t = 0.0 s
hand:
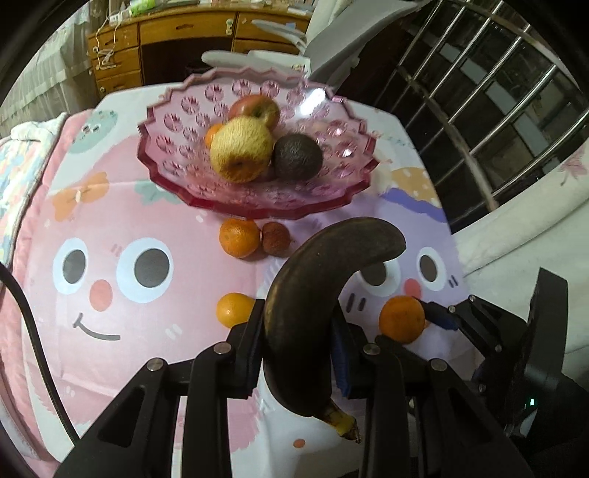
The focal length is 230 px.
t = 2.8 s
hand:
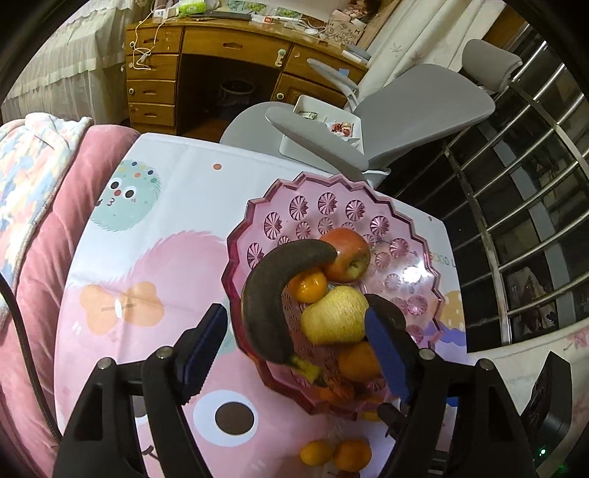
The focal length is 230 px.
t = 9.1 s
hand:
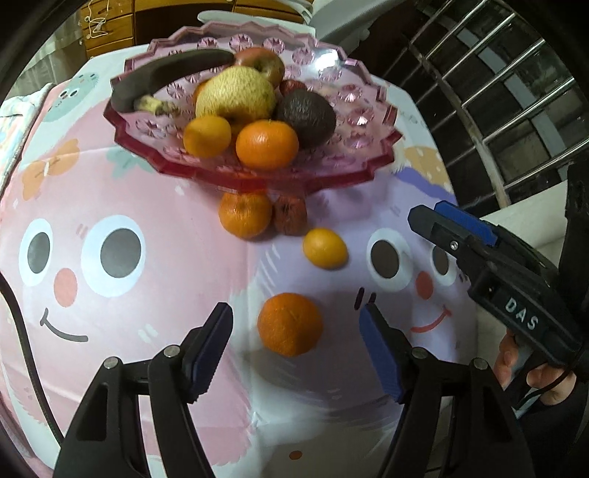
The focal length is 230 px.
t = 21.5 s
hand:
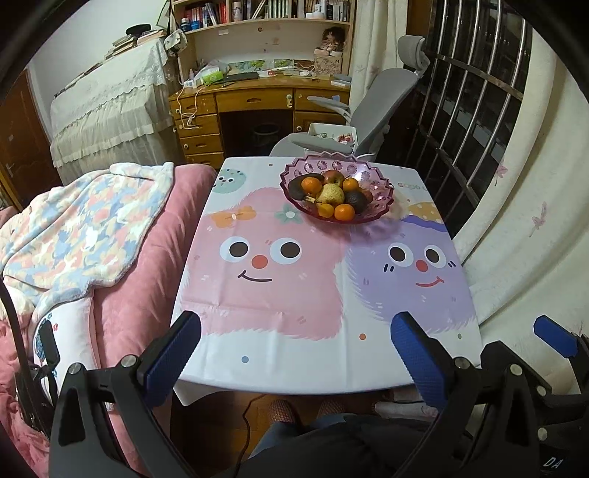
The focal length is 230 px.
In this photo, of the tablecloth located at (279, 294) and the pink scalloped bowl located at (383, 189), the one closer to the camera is the tablecloth.
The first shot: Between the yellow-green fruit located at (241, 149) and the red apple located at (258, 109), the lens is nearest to the yellow-green fruit.
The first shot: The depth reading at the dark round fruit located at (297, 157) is 210 millimetres.
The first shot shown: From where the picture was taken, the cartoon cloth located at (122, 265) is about 185 millimetres away.
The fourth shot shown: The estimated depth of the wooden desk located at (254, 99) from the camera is 1144 millimetres.
